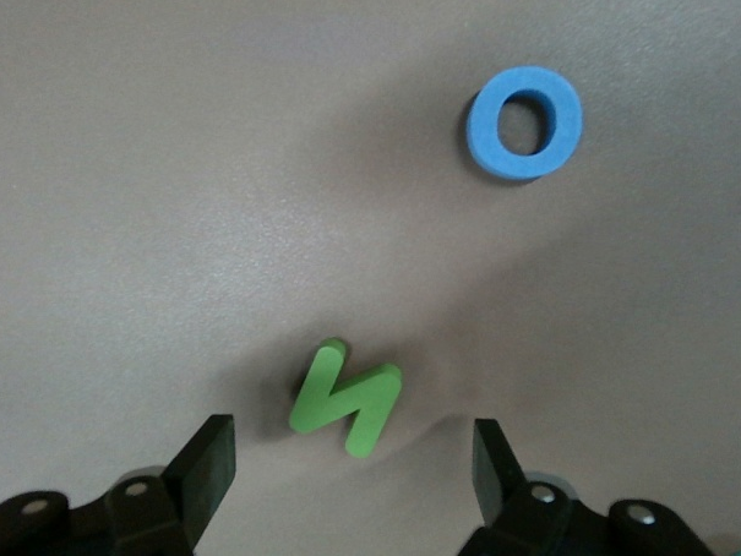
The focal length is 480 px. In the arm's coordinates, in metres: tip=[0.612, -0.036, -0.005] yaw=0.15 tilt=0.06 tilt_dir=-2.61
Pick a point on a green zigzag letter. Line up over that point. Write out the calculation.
Green zigzag letter: pixel (346, 397)
Spot straight below the gripper: (353, 446)
Error right in the picture ≈ -0.001 m
Error up in the picture ≈ 0.021 m
Picture right, in the arm's axes = (cos(yaw), sin(yaw)) = (cos(0.15), sin(0.15)) = (0.989, 0.149)
Picture up, in the arm's axes = (-sin(yaw), cos(yaw)) = (-0.149, 0.989)
Move = error right × picture right + error up × picture up = -0.001 × (0.989, 0.149) + 0.021 × (-0.149, 0.989) = (-0.004, 0.021) m
Target = tip + move = (0.612, -0.036) + (-0.004, 0.021) = (0.608, -0.015) m
Length of the move = √((-0.004)² + 0.021²) = 0.021 m
Already lined up (within 0.02 m)? 0.021 ≥ 0.02, so no
